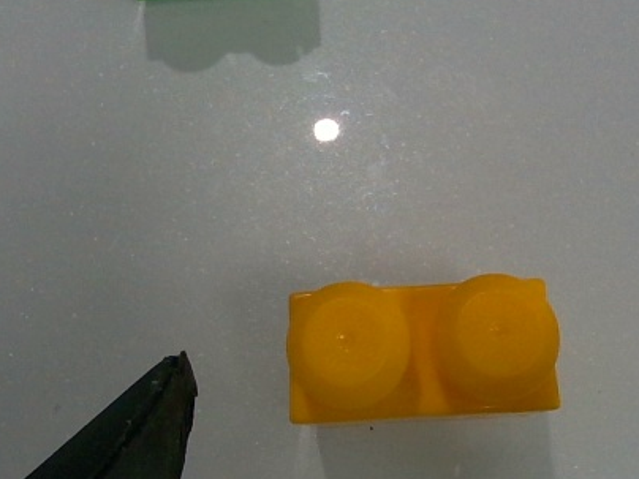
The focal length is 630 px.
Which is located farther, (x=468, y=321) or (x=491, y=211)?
(x=491, y=211)

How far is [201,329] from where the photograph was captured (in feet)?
0.66

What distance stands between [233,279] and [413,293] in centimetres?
7.6

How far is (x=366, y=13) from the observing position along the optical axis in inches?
9.03

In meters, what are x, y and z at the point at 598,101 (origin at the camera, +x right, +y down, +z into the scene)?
(0.097, -0.048, 0.210)

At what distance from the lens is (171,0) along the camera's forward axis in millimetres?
239

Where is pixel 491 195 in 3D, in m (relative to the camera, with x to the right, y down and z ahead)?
(0.056, -0.015, 0.203)

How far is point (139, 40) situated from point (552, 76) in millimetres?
151

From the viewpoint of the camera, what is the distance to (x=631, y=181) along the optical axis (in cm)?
20.0

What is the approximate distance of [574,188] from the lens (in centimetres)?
20.1

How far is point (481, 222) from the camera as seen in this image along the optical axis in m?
0.20

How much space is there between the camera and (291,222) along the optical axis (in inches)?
8.21

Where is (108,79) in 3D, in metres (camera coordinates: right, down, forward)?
(-0.076, -0.058, 0.233)

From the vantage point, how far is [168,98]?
228 mm

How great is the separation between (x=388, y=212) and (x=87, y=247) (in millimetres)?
100

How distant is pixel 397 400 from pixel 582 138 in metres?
0.12

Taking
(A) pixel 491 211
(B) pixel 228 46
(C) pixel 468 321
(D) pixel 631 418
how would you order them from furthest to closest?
(B) pixel 228 46
(A) pixel 491 211
(D) pixel 631 418
(C) pixel 468 321

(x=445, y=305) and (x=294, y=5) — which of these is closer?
(x=445, y=305)

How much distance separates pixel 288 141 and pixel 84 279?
0.08 m

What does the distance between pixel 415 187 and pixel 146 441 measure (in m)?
0.14

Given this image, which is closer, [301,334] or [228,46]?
[301,334]

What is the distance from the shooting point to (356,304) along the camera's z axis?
13.5cm

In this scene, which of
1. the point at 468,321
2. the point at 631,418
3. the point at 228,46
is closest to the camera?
the point at 468,321
